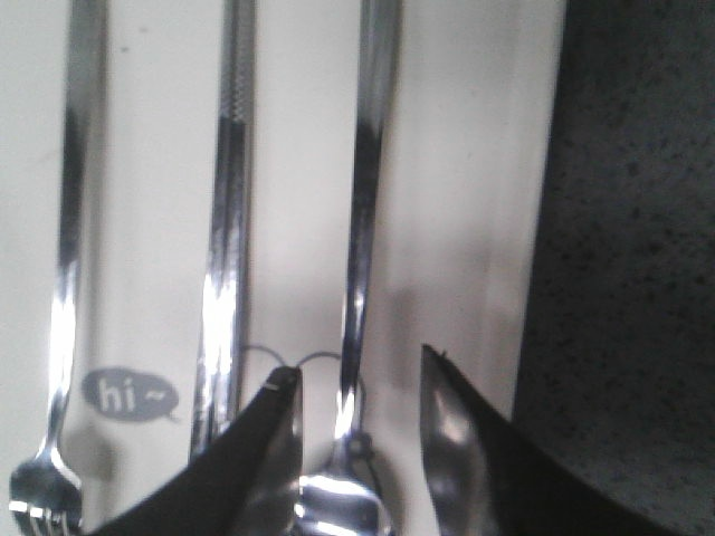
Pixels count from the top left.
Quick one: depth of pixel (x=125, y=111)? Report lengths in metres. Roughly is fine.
0.16
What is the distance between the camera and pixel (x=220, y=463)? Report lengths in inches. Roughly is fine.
3
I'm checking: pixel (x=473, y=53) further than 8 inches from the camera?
No
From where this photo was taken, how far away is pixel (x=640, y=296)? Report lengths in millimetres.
147
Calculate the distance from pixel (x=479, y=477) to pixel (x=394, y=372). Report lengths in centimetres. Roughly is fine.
9
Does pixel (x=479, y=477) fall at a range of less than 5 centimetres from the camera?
No
